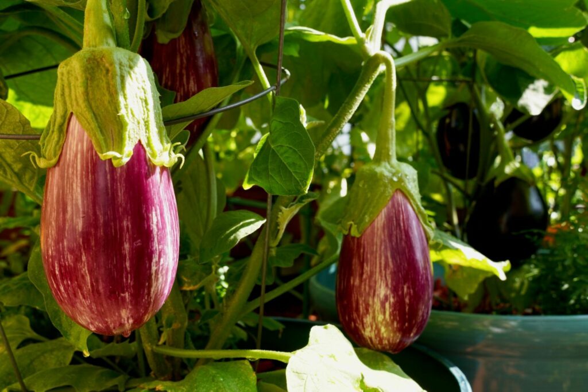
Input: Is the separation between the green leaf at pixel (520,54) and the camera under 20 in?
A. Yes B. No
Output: B. No
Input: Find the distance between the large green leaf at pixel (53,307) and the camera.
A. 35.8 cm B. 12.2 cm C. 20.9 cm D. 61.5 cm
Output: D. 61.5 cm
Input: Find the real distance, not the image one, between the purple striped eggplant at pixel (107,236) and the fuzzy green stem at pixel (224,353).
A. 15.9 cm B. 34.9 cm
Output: A. 15.9 cm
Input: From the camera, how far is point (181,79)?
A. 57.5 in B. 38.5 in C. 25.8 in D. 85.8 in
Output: C. 25.8 in
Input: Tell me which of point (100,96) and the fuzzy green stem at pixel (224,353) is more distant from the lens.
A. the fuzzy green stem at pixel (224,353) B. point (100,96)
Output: A. the fuzzy green stem at pixel (224,353)
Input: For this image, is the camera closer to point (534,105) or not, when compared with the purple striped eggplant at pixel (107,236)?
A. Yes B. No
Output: B. No
